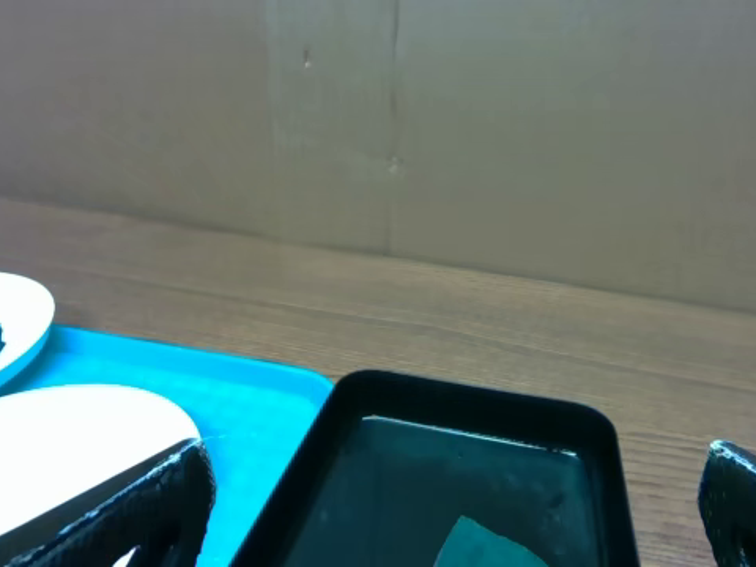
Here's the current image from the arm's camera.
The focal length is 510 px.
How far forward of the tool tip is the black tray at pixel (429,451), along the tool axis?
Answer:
19.9 cm.
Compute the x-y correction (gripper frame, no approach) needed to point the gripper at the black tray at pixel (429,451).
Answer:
1.8 cm left and 18.0 cm down.
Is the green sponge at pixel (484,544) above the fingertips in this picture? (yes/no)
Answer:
No.
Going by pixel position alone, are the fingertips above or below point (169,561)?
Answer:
Above.
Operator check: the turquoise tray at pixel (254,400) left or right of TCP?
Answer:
Left.
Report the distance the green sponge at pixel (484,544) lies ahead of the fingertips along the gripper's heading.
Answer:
10.8 cm.
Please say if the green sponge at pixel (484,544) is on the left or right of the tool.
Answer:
Right.
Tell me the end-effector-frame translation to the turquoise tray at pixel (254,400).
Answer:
15.0 cm left, 16.7 cm down and 23.6 cm forward.
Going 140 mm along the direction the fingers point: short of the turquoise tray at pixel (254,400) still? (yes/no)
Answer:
Yes.
